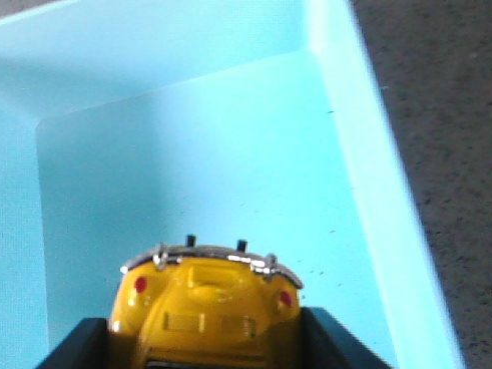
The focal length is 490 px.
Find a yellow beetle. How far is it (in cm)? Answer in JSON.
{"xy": [205, 321], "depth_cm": 9.5}
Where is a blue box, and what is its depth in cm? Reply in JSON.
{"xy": [96, 130], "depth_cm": 37.3}
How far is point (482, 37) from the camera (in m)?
0.323
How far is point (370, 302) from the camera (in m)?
0.297
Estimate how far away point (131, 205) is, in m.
0.352
